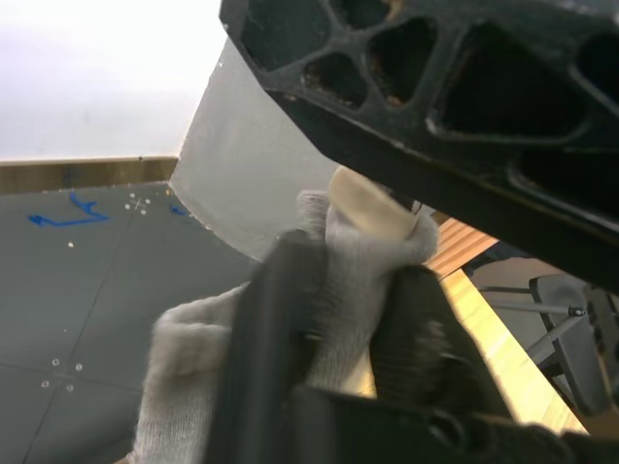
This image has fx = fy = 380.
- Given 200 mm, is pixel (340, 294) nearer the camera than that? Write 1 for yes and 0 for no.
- 1
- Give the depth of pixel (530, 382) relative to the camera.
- Approximately 393 mm.
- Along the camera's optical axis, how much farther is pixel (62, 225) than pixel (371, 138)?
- 827 mm more distance.
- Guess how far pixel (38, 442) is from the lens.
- Pixel (38, 442) sits about 663 mm away.
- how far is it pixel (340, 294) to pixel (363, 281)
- I get 6 mm.
